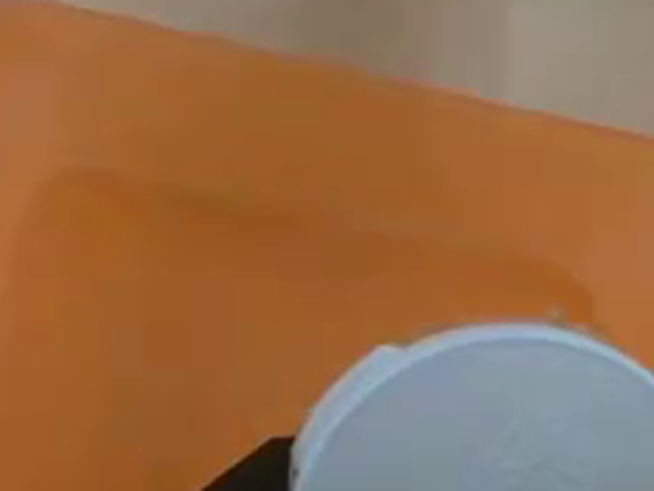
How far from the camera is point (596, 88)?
0.30 m

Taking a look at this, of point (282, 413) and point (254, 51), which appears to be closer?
point (282, 413)

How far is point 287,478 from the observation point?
9.6cm

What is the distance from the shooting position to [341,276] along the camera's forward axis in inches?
10.41

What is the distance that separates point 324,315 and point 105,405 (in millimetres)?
64

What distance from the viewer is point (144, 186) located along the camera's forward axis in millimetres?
268

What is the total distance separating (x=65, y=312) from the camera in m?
0.25

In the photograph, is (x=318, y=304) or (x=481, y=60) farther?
(x=481, y=60)

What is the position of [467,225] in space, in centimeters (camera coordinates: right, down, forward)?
(4.3, -0.6, 27.4)

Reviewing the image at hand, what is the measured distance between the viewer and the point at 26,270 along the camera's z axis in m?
0.26

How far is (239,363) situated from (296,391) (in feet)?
0.06

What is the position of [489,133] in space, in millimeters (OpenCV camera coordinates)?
(51, -35, 286)

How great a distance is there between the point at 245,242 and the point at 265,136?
0.03 metres

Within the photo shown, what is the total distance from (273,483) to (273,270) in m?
0.17

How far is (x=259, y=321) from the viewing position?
0.844 feet

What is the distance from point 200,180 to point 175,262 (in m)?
0.03

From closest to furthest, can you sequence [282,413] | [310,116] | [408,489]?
1. [408,489]
2. [282,413]
3. [310,116]

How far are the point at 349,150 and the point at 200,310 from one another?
0.07m

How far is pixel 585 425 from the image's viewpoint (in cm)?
9.0

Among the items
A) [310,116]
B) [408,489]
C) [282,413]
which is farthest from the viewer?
[310,116]

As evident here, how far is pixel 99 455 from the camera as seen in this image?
0.787ft

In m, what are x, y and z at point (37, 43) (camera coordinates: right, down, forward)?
(-0.083, -0.058, 0.280)
